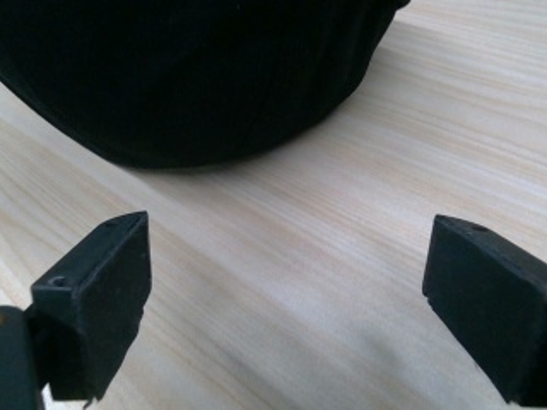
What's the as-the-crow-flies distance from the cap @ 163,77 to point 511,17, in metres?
They're about 0.230 metres apart.
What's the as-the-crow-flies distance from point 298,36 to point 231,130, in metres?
They're about 0.040 metres apart.
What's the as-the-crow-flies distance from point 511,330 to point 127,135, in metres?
They're about 0.121 metres apart.
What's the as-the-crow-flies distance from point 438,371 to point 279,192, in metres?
They're about 0.084 metres apart.
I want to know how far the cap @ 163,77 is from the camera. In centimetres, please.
It's about 11.3 centimetres away.
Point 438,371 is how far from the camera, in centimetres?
Around 11.4 centimetres.
